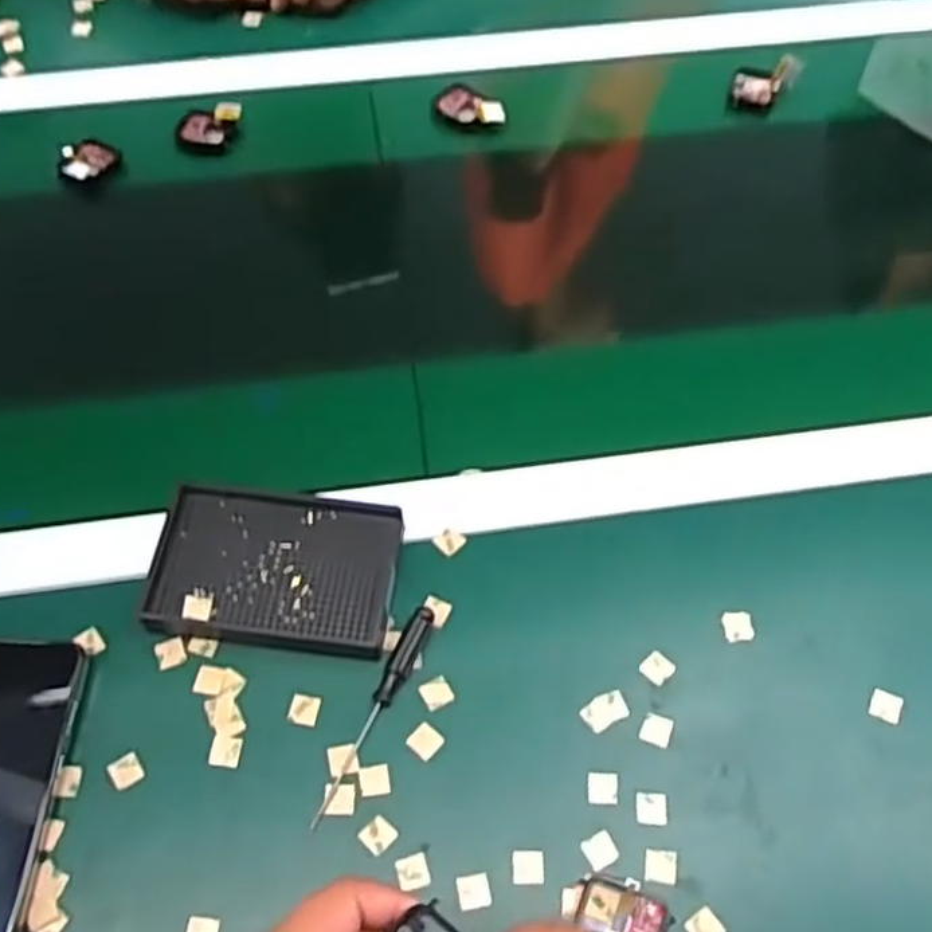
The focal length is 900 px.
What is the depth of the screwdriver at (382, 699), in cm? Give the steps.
Edge pixels: (430, 606), (314, 829)
Physical span parallel to the image plane ≈ 13.6 cm
Span in pixels = √((430 - 314)² + (829 - 606)²) = 251 px
Distance = focal length × physical span / span in pixels = 900 × 13.6 / 251 = 48.8 cm
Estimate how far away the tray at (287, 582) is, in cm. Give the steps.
Edge pixels: (154, 553), (394, 584)
Physical span parallel to the image plane ≈ 14.3 cm
Span in pixels = √((394 - 154)² + (584 - 553)²) = 242 px
Distance = focal length × physical span / span in pixels = 900 × 14.3 / 242 = 53.2 cm
